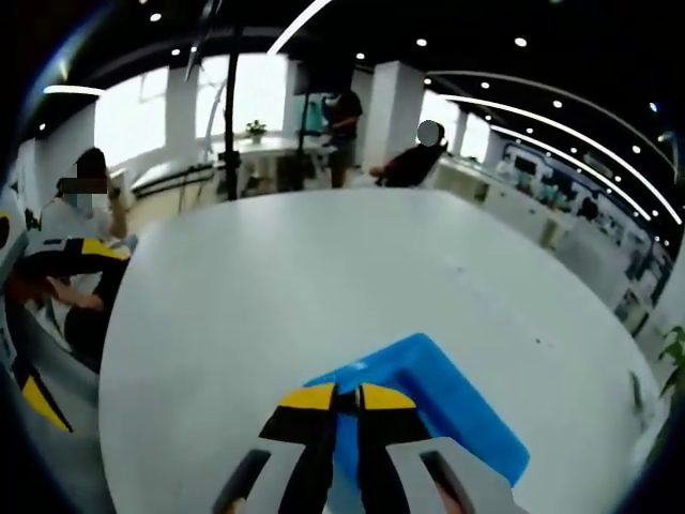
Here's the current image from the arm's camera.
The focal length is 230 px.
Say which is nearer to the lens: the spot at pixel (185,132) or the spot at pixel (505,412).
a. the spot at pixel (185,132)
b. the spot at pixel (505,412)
b
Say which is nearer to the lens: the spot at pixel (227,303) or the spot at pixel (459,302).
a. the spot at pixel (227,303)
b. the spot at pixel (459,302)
a
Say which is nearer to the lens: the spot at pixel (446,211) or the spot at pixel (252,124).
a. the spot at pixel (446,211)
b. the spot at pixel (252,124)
a
